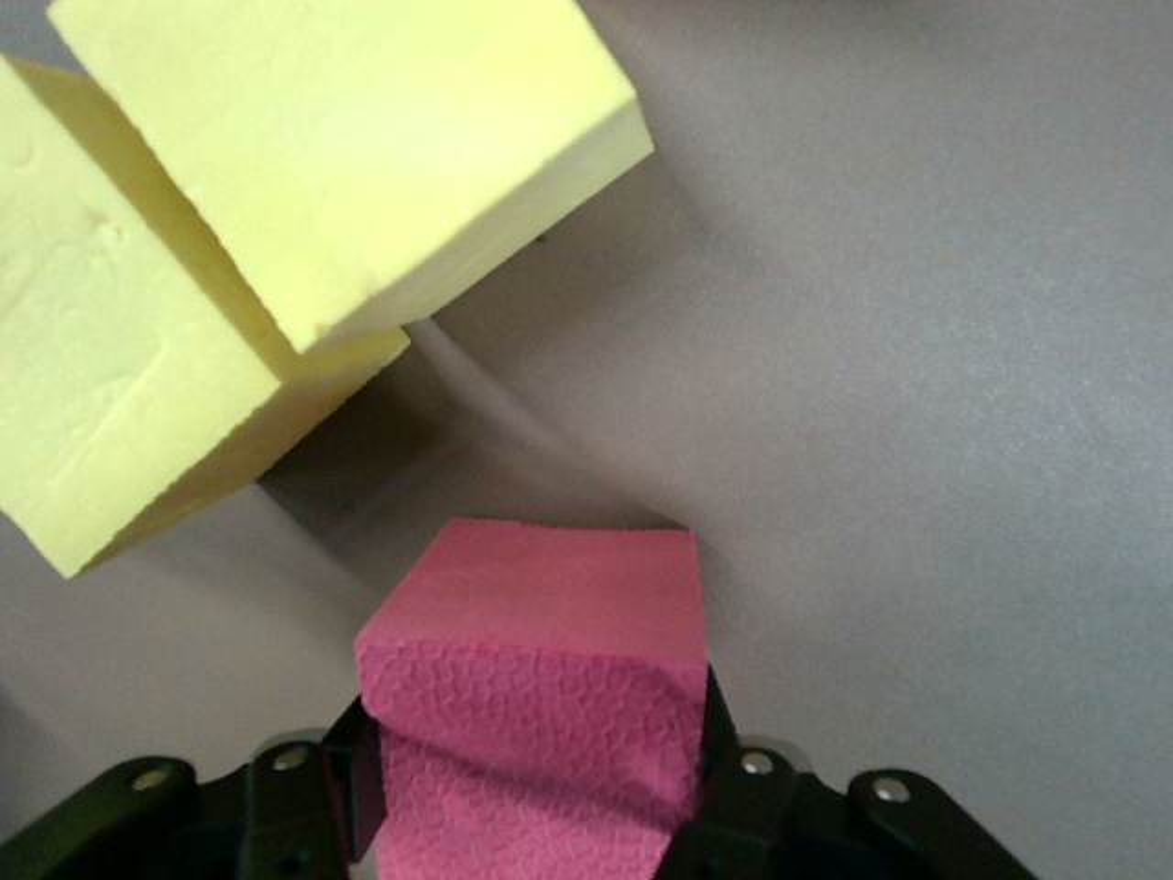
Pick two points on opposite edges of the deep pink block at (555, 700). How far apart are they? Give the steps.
True size: about 5.8 cm
Edges: (363, 700), (702, 700)
Apparent size = 702 - 363 = 339 px
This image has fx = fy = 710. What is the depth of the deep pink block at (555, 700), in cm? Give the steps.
Distance from the camera = focal length * true size / apparent size = 710 * 5.8 / 339 = 12.1 cm
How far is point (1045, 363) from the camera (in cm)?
15.3
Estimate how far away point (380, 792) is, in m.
0.13
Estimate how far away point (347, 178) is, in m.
0.10
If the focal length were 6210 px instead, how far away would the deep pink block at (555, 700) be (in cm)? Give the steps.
Distance from the camera = focal length * true size / apparent size = 6210 * 5.8 / 339 = 106.2 cm
